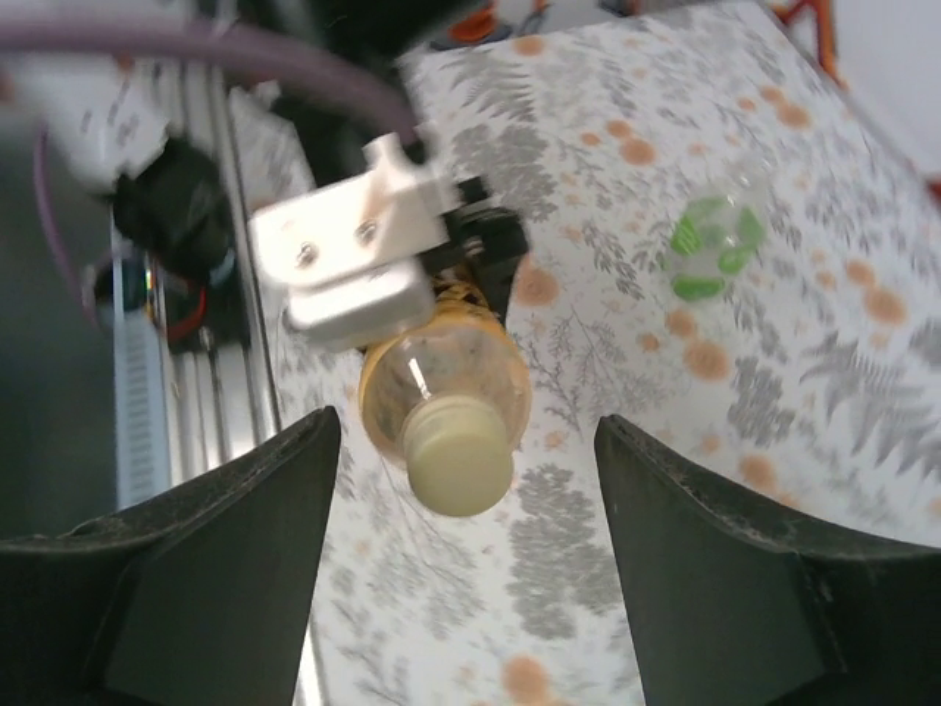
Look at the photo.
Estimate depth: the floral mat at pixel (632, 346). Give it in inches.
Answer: around 20.9 in
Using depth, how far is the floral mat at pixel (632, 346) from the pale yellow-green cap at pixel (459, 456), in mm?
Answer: around 403 mm
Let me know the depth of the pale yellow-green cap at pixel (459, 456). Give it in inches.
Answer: around 6.2 in
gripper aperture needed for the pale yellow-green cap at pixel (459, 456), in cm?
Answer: around 2.9 cm
